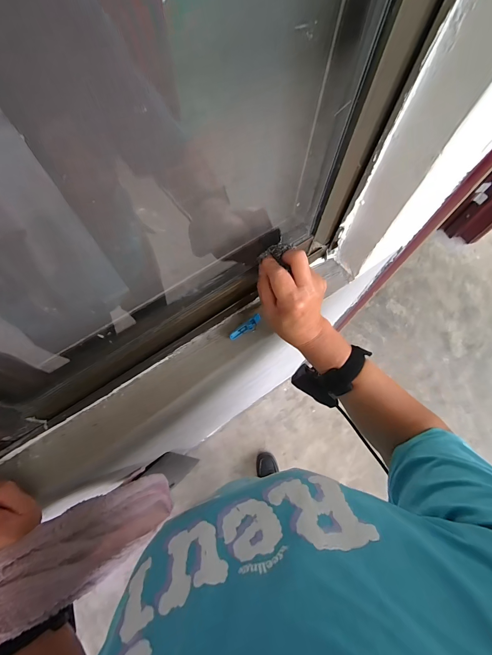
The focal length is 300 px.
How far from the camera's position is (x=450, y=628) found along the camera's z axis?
14.8 centimetres

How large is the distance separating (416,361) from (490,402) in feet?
1.28

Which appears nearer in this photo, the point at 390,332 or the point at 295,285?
the point at 295,285

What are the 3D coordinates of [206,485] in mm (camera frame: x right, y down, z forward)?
(-170, 676, 1268)

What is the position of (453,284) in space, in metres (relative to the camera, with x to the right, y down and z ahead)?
(1.233, -0.254, 1.764)

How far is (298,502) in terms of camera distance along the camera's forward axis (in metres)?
0.25

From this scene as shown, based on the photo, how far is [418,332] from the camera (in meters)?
1.64

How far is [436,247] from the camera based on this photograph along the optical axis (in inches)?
75.51

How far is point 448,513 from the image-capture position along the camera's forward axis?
0.24m

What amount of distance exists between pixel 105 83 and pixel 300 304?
1.378 feet

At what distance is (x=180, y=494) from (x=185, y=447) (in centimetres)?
19.4

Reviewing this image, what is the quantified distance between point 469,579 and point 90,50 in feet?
2.12

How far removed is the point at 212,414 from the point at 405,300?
130.8 cm

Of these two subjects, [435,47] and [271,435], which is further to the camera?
[271,435]

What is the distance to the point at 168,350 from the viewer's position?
1.302 feet

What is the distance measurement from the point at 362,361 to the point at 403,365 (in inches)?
54.66

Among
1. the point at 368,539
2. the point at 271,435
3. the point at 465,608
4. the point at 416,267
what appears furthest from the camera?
the point at 416,267

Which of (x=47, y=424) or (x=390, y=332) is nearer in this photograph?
(x=47, y=424)

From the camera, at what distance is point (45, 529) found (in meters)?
0.35

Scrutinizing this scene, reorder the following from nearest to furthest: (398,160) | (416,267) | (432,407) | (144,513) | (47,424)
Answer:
(398,160), (47,424), (144,513), (432,407), (416,267)

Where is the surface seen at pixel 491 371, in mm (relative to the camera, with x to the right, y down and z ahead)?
(1251, 226, 1513)

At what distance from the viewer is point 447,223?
72.80 inches

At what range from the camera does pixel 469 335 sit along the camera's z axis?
5.378ft
